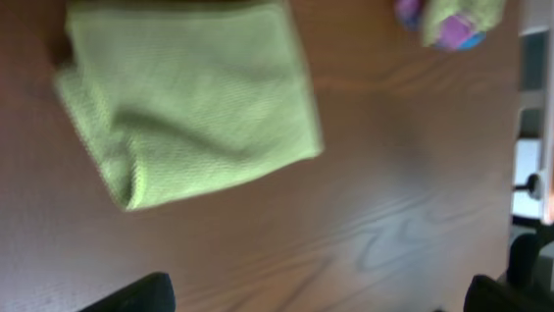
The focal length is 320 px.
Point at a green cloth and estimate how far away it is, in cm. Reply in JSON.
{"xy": [183, 86], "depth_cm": 19.7}
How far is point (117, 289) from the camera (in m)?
0.224
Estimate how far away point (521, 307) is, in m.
0.072
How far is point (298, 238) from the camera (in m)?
0.331
